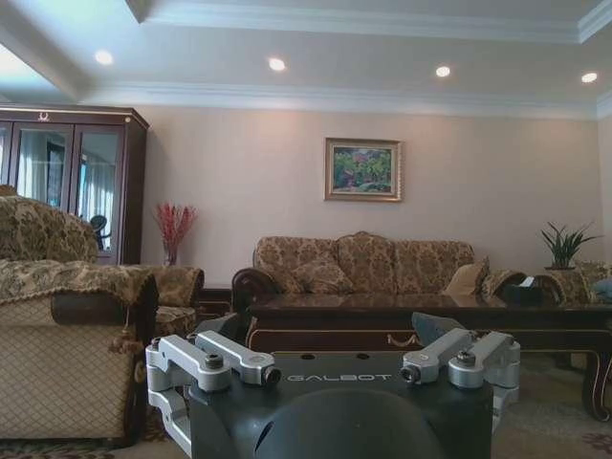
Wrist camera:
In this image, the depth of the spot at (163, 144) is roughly 3.72 metres.
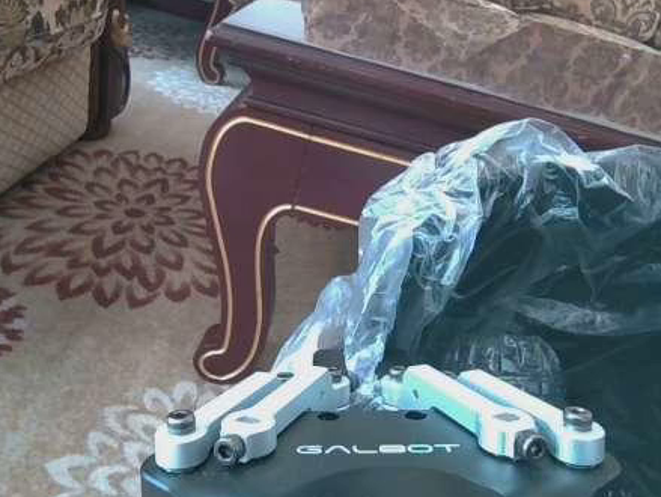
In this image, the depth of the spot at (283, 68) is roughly 0.60 metres.
